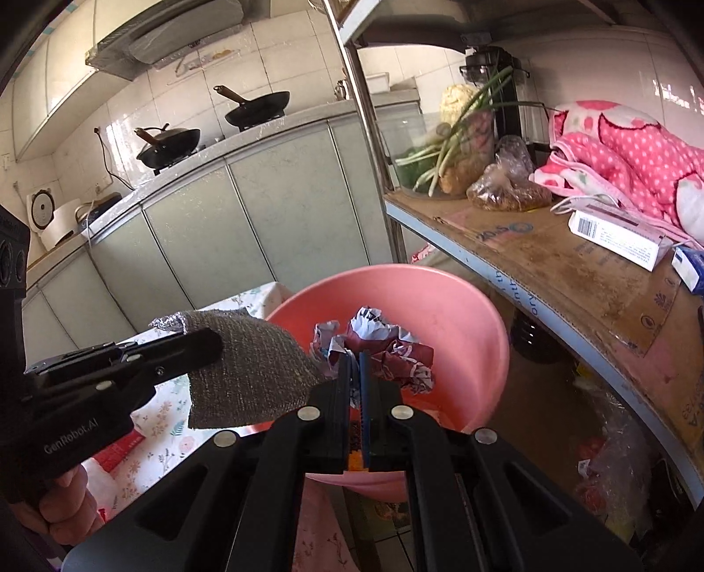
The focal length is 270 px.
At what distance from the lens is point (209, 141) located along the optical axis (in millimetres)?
1199

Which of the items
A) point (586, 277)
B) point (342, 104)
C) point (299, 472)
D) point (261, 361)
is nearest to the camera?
point (299, 472)

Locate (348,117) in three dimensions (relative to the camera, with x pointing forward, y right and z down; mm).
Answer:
(862, -18, -644)

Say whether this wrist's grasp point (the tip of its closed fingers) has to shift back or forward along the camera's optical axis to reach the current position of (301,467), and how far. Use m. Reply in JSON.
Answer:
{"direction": "back", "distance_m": 0.066}

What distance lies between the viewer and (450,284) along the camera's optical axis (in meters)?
0.255

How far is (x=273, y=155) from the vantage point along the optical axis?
0.868 meters

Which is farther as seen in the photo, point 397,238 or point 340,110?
point 340,110

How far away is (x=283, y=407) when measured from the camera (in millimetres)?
143

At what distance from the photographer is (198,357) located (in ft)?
0.390

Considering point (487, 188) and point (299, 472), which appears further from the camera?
point (487, 188)

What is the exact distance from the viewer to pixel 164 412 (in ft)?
0.800

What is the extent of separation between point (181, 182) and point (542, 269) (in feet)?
3.559

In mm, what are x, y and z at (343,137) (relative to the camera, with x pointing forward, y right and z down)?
(898, -34, -572)

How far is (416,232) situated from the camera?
476 millimetres

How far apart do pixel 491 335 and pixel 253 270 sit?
1013 mm

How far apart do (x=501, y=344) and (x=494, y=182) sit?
0.933ft

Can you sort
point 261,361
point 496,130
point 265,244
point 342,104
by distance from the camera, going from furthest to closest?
point 265,244, point 342,104, point 496,130, point 261,361

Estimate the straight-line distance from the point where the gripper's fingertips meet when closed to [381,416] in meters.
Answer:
0.048

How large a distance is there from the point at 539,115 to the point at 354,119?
661mm

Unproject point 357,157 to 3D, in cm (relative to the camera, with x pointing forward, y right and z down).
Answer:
(94.8, 1.5, -50.8)

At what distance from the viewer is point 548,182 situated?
329 millimetres

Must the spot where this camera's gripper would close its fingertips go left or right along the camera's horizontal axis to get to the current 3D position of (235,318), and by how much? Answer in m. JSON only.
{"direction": "left", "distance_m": 0.070}

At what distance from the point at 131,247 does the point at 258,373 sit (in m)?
1.143

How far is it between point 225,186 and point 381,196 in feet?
2.084

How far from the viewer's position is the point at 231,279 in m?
1.049

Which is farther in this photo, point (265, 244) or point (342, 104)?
point (265, 244)

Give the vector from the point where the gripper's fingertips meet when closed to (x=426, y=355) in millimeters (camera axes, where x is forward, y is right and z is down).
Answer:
(24, 42, 2)
